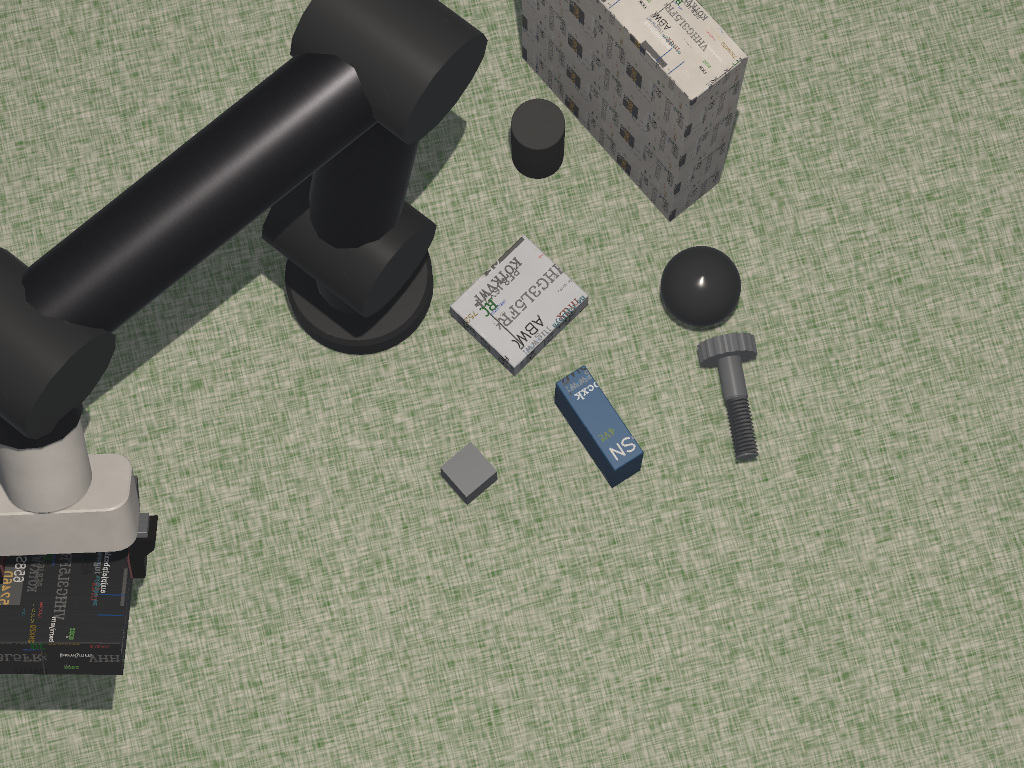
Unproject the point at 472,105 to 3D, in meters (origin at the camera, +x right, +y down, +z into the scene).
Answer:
(-0.034, -0.238, 2.148)

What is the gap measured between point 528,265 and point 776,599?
0.34m

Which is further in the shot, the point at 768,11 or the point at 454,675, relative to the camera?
the point at 768,11

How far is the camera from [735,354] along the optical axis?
6.740ft

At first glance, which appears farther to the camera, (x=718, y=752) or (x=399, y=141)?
(x=718, y=752)

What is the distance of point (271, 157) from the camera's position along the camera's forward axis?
1711 millimetres

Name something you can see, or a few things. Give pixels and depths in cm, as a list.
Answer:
- cylinder (537, 138): 206.2 cm
- block (469, 473): 203.3 cm

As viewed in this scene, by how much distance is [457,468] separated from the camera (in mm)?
2034

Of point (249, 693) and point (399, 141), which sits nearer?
point (399, 141)

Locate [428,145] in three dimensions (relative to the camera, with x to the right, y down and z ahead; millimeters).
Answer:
(-71, -203, 2139)

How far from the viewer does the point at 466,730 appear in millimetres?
2014

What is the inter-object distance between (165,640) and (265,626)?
0.08 m

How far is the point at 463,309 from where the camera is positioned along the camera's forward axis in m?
2.07

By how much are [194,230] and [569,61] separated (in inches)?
17.69

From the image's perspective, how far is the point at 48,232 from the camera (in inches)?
83.49

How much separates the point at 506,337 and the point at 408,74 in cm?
41.6

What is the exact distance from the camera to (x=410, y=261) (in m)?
1.97

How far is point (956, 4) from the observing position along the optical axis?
7.116 feet
